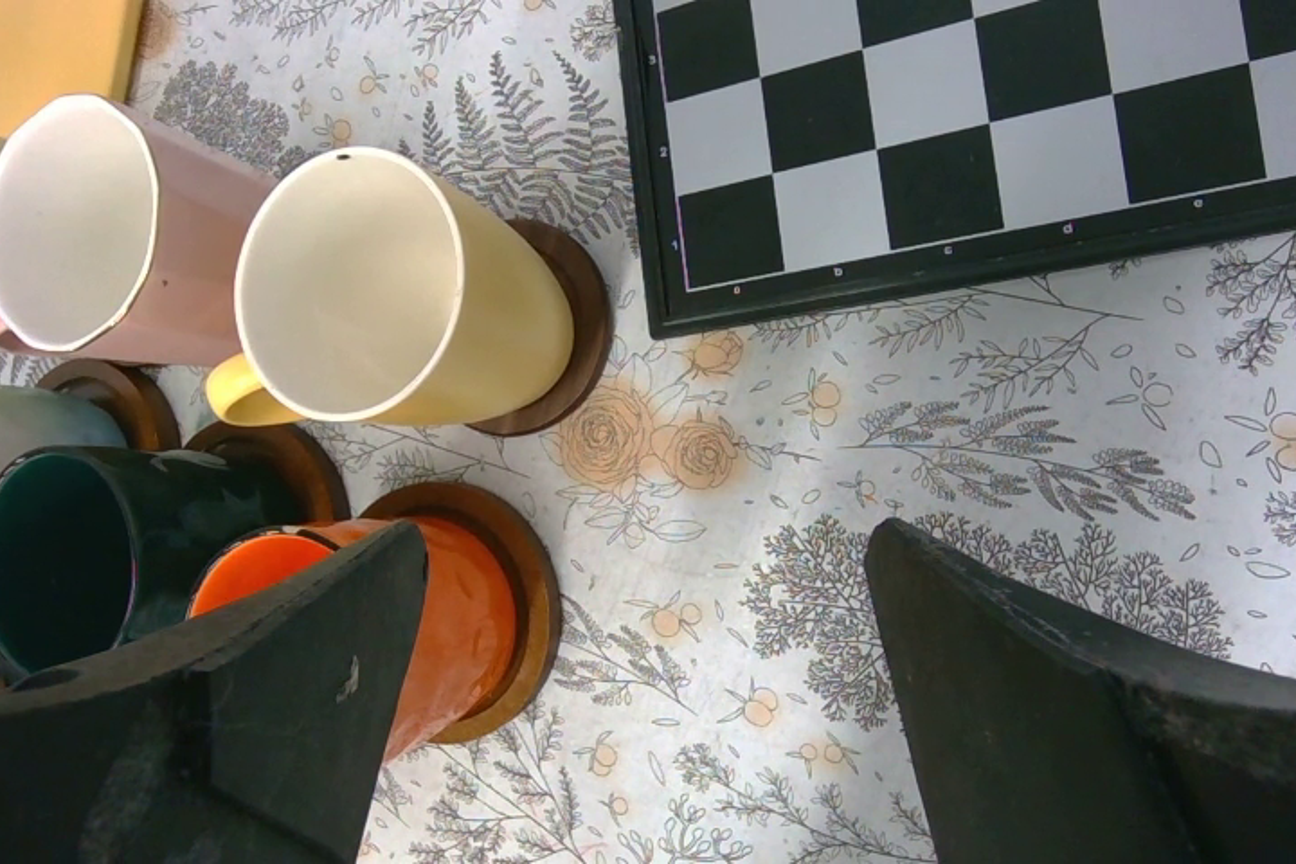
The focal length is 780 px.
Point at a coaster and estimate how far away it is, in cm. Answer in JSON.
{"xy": [454, 503], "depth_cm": 32.7}
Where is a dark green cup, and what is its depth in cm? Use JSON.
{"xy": [105, 526], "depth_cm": 32.8}
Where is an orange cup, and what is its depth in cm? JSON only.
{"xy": [465, 639], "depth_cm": 26.6}
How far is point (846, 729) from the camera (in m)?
0.280
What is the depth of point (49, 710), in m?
0.058
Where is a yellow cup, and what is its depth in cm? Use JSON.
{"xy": [402, 305], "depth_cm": 27.4}
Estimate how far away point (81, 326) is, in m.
0.256
